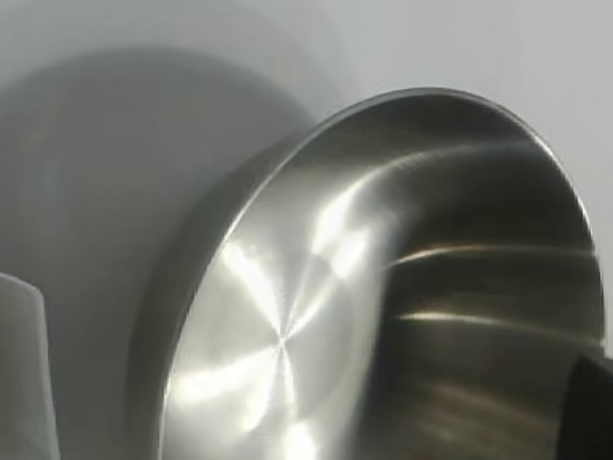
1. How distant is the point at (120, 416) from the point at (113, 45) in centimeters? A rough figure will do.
15
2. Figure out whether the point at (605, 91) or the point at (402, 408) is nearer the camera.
point at (402, 408)
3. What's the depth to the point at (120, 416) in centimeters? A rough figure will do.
33
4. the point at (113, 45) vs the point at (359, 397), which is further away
point at (359, 397)
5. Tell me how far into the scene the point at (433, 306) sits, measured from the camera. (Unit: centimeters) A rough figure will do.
36
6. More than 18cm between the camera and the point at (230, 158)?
yes
